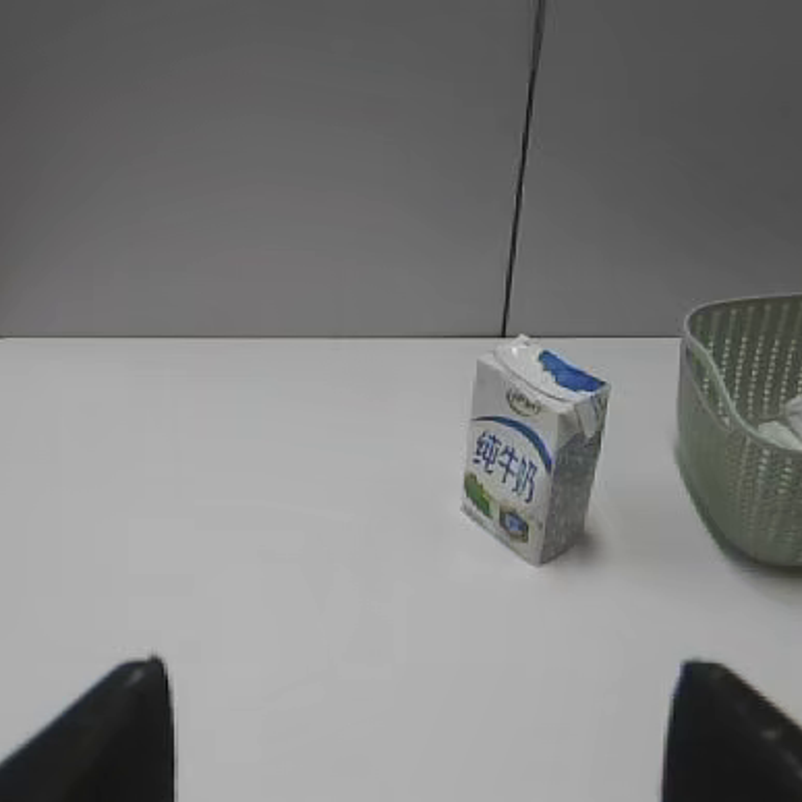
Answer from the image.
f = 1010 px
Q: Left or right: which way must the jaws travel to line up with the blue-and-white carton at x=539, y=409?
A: right
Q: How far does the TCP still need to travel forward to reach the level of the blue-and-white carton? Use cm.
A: 38.4 centimeters
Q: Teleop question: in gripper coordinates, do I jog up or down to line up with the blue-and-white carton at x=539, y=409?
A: down
